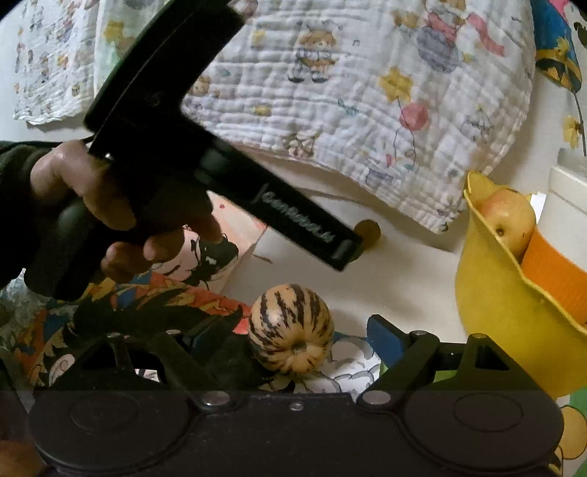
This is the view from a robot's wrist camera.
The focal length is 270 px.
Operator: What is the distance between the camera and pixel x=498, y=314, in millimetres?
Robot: 134
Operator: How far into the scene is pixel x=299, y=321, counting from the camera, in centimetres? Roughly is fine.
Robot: 13
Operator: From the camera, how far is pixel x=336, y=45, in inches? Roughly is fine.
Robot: 7
